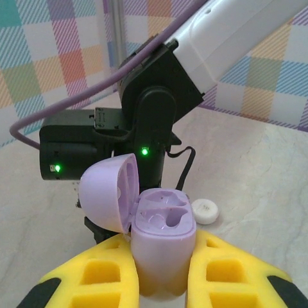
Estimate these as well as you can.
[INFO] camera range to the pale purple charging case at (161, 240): 70 mm.
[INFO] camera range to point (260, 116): 779 mm.
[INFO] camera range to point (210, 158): 574 mm.
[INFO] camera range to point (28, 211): 451 mm.
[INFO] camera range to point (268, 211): 438 mm.
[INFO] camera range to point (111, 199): 76 mm.
